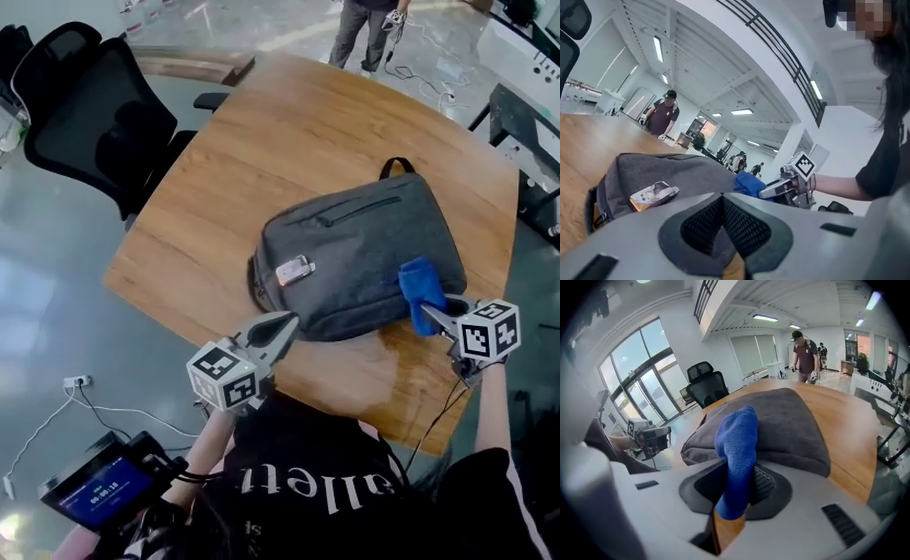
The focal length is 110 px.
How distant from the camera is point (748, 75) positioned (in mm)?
2166

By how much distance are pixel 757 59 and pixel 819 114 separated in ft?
9.031

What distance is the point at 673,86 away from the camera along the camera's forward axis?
182.20 inches

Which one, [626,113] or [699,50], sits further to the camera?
[626,113]

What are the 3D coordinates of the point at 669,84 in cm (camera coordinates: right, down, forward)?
(-318.1, -278.3, 452.9)

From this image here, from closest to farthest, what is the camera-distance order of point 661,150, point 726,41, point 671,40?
point 661,150, point 726,41, point 671,40

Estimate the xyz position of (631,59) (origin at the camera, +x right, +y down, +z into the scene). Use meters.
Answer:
(-4.364, -3.540, 2.882)

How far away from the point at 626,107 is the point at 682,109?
2.947 m

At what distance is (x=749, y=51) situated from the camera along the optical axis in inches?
58.26

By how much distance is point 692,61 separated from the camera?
2600mm

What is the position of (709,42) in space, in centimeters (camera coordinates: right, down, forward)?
(-45.2, -196.5, 174.5)

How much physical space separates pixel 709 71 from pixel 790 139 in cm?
273.0

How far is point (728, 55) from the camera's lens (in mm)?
1921

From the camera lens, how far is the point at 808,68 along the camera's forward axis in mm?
2587

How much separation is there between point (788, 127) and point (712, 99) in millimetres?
2901

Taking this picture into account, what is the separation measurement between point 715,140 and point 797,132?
3.221 meters

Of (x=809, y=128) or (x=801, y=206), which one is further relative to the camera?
(x=809, y=128)

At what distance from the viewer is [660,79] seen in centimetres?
436.8

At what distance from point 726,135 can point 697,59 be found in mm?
3091

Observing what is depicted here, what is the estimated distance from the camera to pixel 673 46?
2.179 m

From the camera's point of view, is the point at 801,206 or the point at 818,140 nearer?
the point at 801,206

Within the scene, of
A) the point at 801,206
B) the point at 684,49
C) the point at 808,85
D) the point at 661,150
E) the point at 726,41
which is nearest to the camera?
the point at 801,206

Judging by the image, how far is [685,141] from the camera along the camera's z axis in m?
4.543
